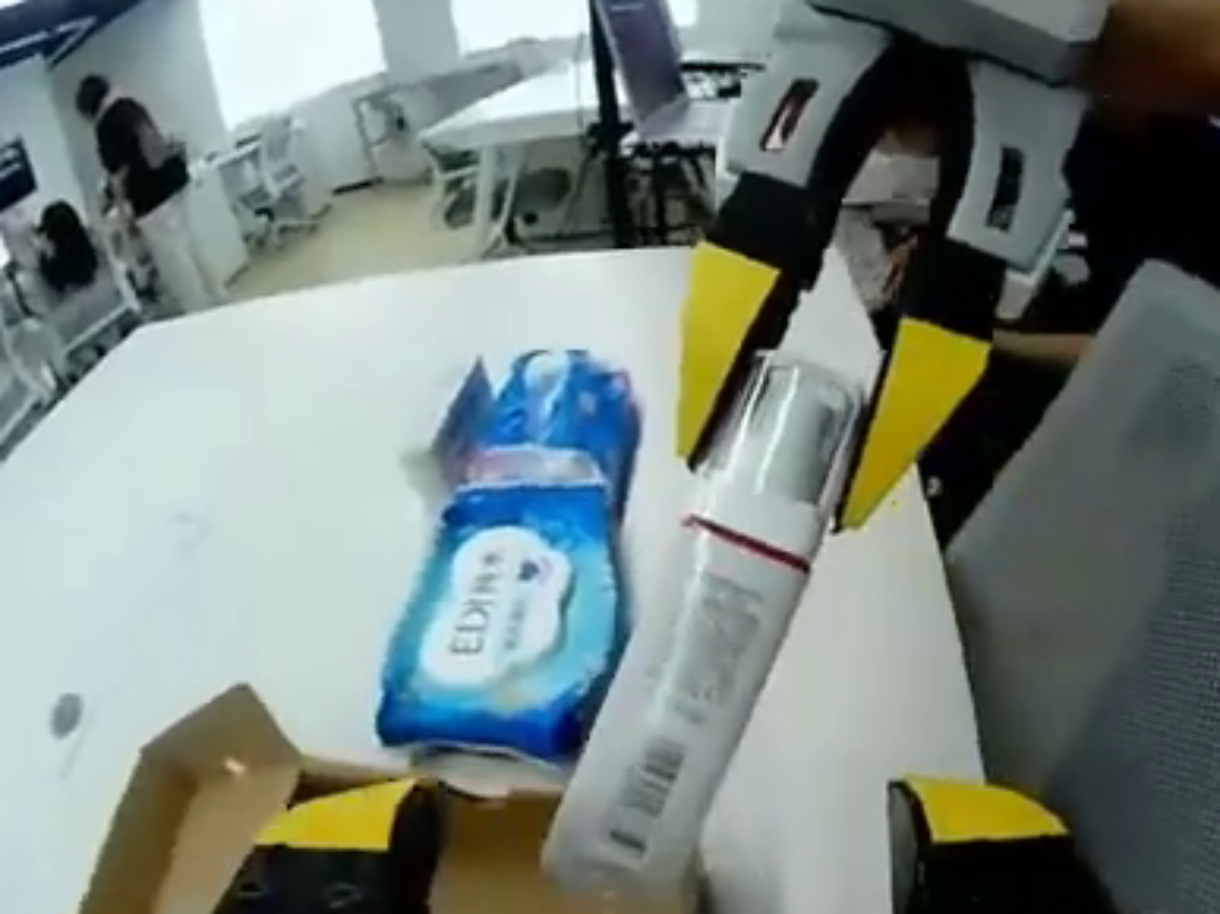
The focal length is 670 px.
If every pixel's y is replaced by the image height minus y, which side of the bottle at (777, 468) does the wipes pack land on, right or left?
Left

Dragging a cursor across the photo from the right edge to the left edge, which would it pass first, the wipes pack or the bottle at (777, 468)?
The bottle

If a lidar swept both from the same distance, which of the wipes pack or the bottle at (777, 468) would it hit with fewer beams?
The bottle

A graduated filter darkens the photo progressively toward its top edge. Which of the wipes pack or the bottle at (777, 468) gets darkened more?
The bottle

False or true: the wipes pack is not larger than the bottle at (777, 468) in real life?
False

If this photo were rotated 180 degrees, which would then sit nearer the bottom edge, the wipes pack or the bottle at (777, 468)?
The bottle

